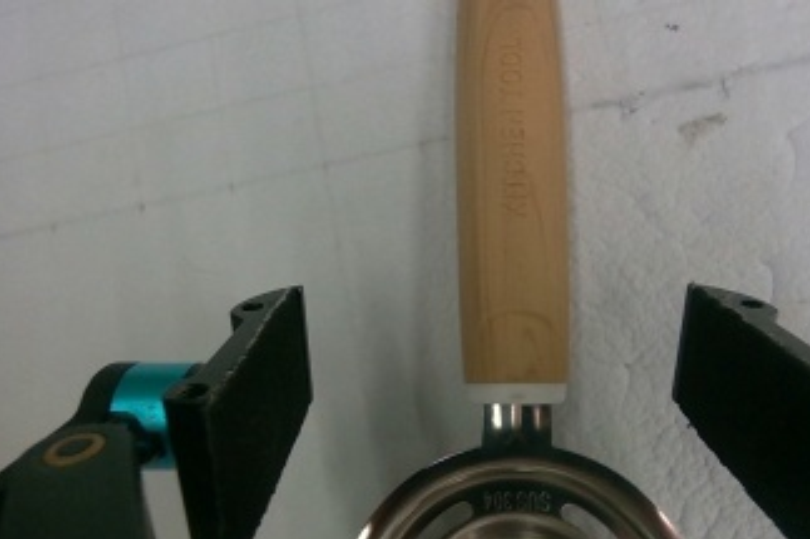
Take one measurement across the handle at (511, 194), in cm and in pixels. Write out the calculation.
Actual span ~ 2.2 cm
Edges: (457, 194), (565, 194)
Span in pixels = 565 - 457 = 108 px
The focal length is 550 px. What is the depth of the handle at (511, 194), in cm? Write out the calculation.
Depth = focal length * actual span / span in pixels = 550 * 2.2 / 108 = 11.2 cm
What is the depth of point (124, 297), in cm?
13.3
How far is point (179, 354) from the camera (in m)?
0.13
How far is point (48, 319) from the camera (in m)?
0.14
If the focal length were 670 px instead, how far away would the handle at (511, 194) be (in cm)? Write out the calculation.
Depth = focal length * actual span / span in pixels = 670 * 2.2 / 108 = 13.6 cm
